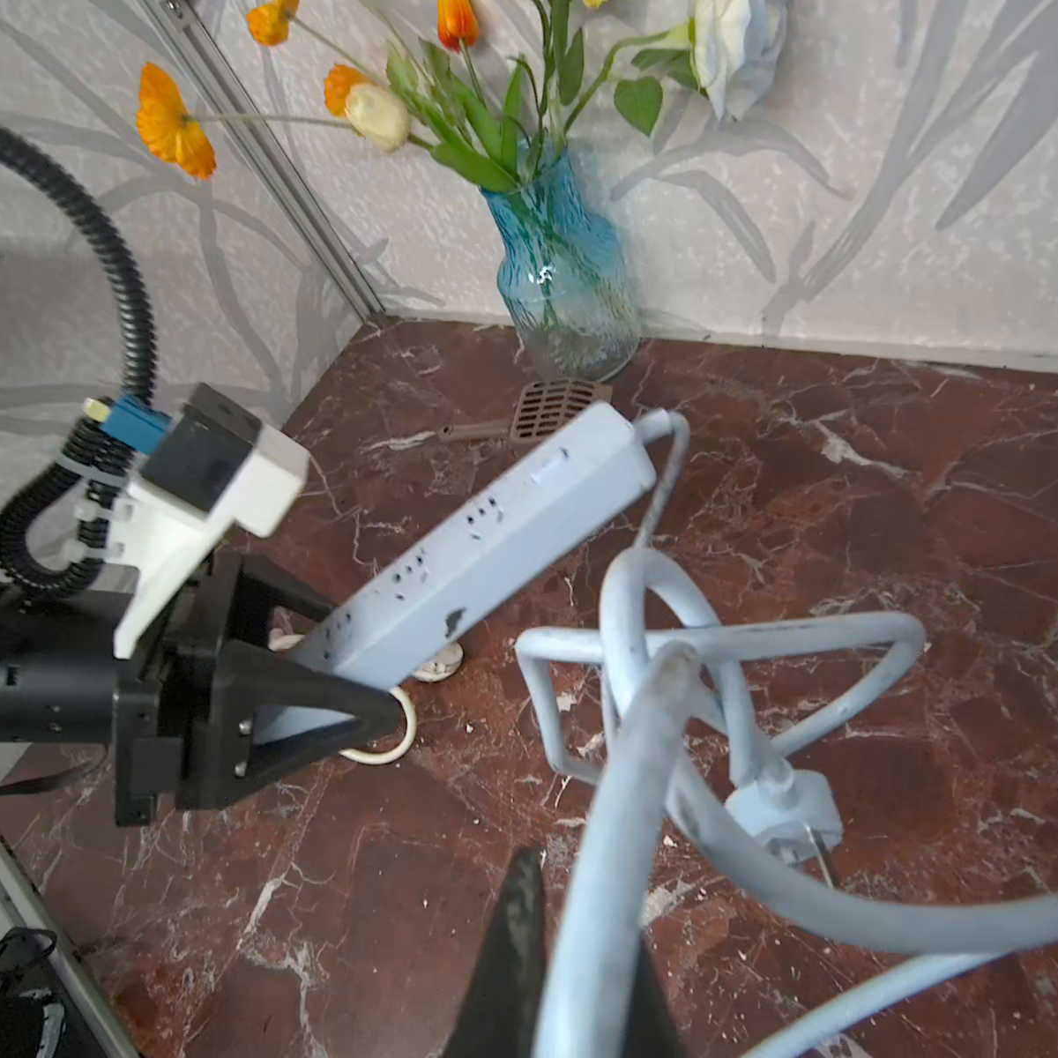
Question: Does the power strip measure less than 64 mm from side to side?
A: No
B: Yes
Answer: B

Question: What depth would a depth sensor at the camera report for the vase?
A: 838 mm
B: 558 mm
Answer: B

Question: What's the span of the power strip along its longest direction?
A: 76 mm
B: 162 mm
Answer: B

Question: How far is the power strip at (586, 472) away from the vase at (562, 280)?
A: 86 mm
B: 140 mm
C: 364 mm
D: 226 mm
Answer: C

